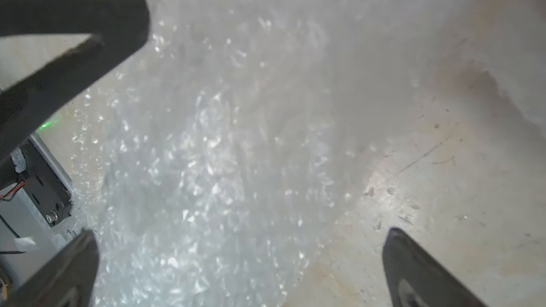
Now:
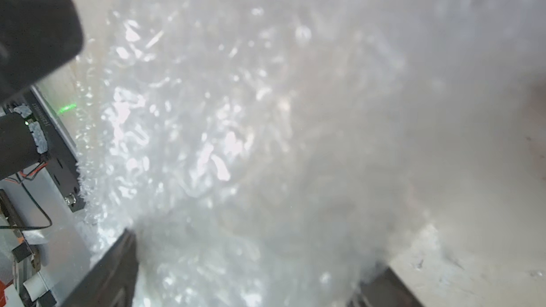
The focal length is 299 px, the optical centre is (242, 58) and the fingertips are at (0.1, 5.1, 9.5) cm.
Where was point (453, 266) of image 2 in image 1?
[404, 223]
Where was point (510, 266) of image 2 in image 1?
[444, 215]
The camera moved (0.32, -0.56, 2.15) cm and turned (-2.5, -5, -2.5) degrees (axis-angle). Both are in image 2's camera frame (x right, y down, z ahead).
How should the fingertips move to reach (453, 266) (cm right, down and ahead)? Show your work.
Match in image 1: (404, 223)
Lens distortion: small
Corrected for the turn = (404, 223) rotated by (2.5, 5, 2.5) degrees = (428, 222)
Shift in y = 222 − 266 = -44 px
Pixels from centre = 222 − 58 = 164 px
Depth = (focal length × move down − pixels from centre × move ahead) ÷ shift = (299 × (-0.56) − 164 × 2.15) ÷ (-44) = (-167.44 − 352.6) ÷ (-44) = -520.04 ÷ (-44) = 11.8 cm
Right of the camera ≈ 8.4 cm
Down from the camera ≈ 7.6 cm
Offset = (right, down, depth) − fingertips = (8.4, 7.6, 11.8) − (0.1, 5.1, 9.5) = (8.3, 2.5, 2.3) cm
Is that point where the fingertips would close? no
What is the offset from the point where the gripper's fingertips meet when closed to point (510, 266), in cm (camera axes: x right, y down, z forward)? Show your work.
Match in image 1: (444, 215)
Lens distortion: small
Corrected for the turn = (444, 215) rotated by (2.5, 5, 2.5) degrees = (472, 218)
Shift in y = 218 − 266 = -48 px
Pixels from centre = 218 − 58 = 160 px
Depth = (focal length × move down − pixels from centre × move ahead) ÷ shift = (299 × (-0.56) − 160 × 2.15) ÷ (-48) = (-167.44 − 344) ÷ (-48) = -511.44 ÷ (-48) = 10.7 cm
Right of the camera ≈ 9.6 cm
Down from the camera ≈ 7.0 cm
Offset = (right, down, depth) − fingertips = (9.6, 7.0, 10.7) − (0.1, 5.1, 9.5) = (9.5, 1.9, 1.2) cm
Is that point where the fingertips would close? no
